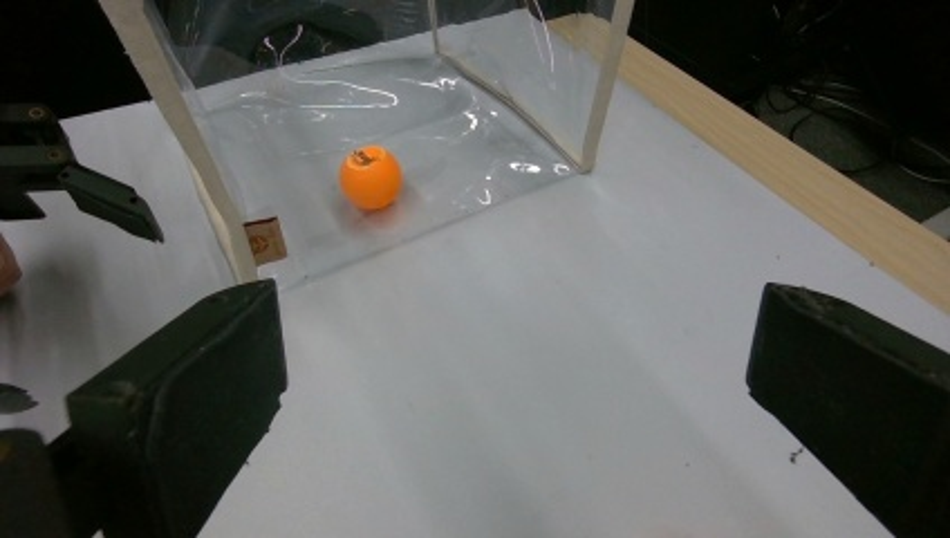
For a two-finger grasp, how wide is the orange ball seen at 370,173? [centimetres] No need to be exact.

4 centimetres

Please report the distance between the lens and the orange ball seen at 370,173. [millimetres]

298 millimetres

